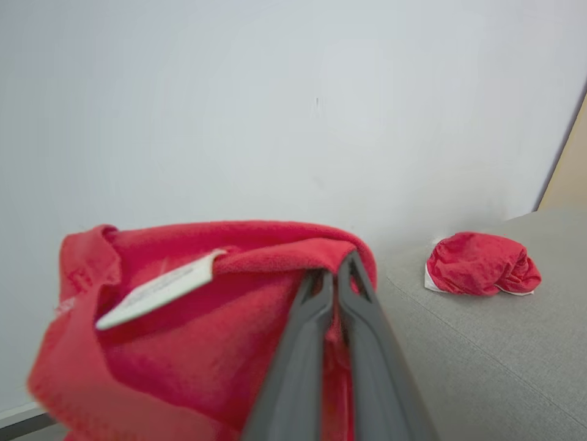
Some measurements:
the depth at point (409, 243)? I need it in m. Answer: About 0.956 m.
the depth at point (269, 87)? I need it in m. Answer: About 0.539 m.
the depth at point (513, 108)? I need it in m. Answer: About 0.934 m.
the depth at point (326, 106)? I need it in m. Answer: About 0.608 m.
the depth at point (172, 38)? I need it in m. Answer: About 0.446 m.
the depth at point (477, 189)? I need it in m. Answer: About 1.038 m.
